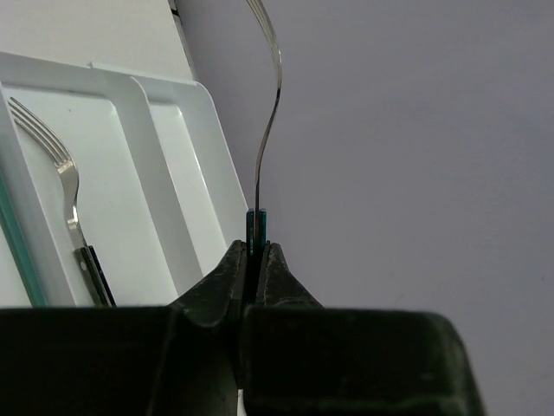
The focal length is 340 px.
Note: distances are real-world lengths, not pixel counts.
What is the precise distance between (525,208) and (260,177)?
302mm

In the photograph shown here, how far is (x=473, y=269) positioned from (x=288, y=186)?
0.774 ft

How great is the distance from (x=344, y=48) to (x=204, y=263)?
28.6cm

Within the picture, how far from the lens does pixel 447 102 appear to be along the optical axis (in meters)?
0.35

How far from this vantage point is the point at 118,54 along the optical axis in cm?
31.0

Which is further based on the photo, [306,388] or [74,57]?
[74,57]

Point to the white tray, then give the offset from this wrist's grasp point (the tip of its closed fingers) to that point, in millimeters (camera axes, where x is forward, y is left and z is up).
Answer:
(186, 165), offset (204, 82, 65)

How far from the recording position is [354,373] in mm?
30

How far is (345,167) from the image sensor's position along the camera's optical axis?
0.41 meters

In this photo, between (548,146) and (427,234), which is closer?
(548,146)

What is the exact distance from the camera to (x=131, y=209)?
278 mm

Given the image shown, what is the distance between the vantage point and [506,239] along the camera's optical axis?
0.35 m

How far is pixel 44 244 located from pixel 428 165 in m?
0.36

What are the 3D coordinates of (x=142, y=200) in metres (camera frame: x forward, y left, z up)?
(0.291, 0.110, 0.009)

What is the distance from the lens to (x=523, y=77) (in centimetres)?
32.4

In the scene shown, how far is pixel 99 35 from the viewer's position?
29.7 cm

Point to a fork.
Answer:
(278, 77)

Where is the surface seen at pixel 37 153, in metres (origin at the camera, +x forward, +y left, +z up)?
(0.224, 0.155, 0.038)

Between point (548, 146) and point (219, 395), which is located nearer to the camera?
point (219, 395)
